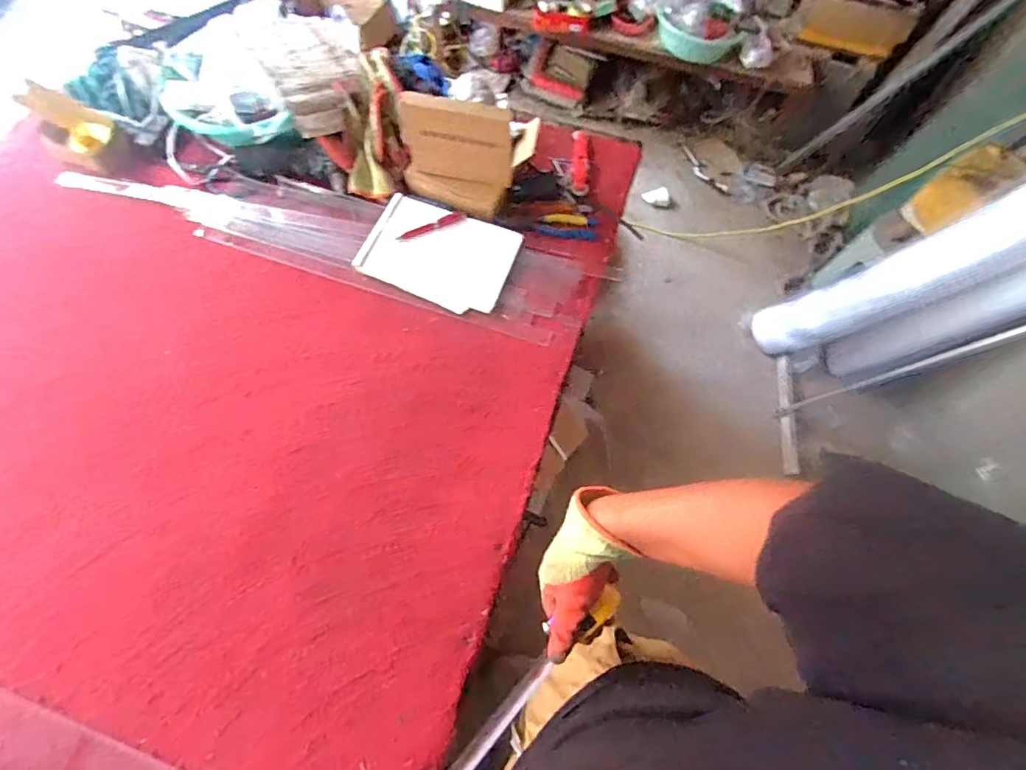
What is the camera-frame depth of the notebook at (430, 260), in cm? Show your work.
Opposite edges: (374, 225), (505, 282)
Actual size parallel to the image plane ≈ 25.6 cm
Size in the image = √((505 − 374)² + (282 − 225)²) = 143 px
Focal length ≈ 480 px
Distance = focal length × actual size ÷ size in the image = 480 × 25.6 ÷ 143 = 85.9 cm
